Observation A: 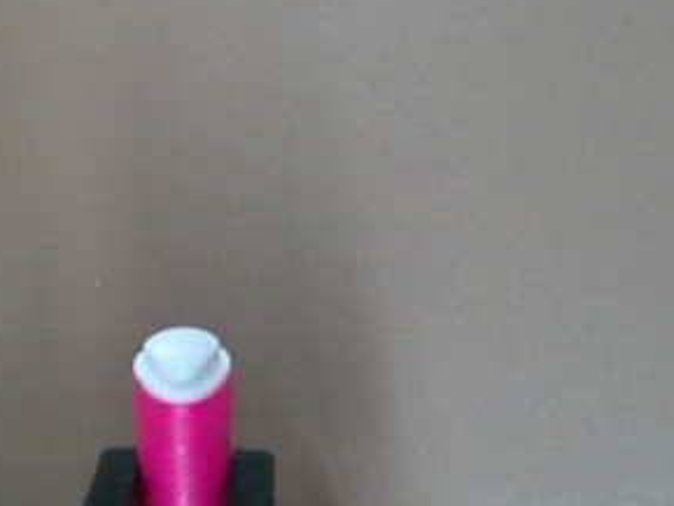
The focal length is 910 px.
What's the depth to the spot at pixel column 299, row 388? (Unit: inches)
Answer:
11.3 inches
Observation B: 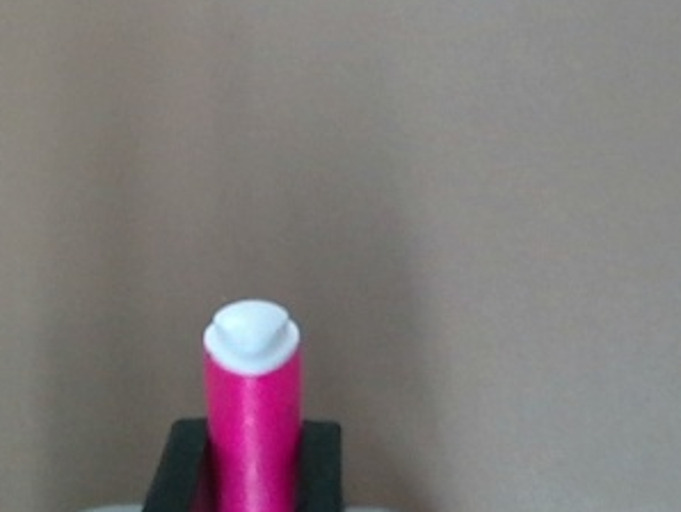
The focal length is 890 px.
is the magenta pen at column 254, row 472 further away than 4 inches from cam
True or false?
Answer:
true
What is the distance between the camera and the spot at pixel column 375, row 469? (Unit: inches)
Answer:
12.2 inches
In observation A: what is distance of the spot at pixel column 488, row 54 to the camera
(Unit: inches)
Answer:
12.2 inches
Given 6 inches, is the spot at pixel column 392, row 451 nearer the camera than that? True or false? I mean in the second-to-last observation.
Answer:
false
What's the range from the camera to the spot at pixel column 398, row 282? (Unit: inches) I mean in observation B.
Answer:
12.7 inches
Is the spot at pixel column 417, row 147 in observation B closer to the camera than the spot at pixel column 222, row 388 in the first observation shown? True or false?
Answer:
false
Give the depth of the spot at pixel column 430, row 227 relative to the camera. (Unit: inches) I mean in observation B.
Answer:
12.8 inches
